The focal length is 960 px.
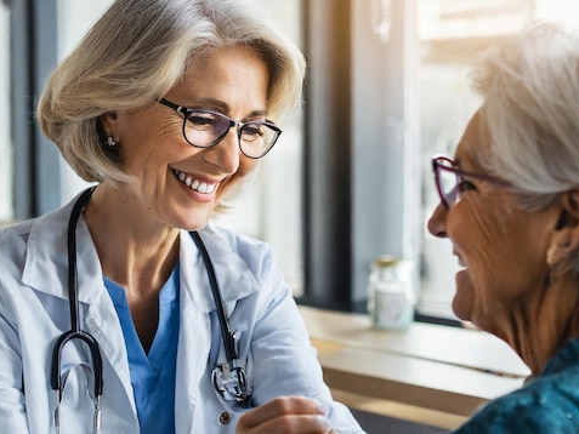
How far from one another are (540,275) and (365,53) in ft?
6.30

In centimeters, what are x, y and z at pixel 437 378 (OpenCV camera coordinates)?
(32, 35, 207)

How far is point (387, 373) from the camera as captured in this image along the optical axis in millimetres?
2106

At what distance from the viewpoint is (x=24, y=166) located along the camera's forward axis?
12.8ft

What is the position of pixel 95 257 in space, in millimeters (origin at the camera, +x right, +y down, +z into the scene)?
(-335, 70, 1656)

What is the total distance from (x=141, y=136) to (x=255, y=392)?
0.49m

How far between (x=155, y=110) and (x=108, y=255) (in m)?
0.28

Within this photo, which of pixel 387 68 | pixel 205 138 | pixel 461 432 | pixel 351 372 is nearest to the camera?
pixel 461 432

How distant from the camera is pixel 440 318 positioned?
2841 mm

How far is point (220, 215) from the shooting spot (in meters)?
1.90

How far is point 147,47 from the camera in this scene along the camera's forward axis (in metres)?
1.59

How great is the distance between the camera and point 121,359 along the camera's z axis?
1587 mm

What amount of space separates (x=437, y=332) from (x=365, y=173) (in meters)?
0.61

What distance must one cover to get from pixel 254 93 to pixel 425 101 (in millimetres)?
1312

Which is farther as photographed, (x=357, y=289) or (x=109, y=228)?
(x=357, y=289)

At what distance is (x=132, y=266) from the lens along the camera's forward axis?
1726 millimetres

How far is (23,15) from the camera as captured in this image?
382cm

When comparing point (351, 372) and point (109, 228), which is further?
point (351, 372)

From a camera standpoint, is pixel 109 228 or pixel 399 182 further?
pixel 399 182

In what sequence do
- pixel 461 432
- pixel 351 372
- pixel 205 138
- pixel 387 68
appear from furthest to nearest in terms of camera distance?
pixel 387 68 → pixel 351 372 → pixel 205 138 → pixel 461 432

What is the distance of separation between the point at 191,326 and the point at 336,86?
57.8 inches

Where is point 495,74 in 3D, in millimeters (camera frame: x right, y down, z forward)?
(231, -160, 1071)

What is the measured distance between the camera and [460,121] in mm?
1177
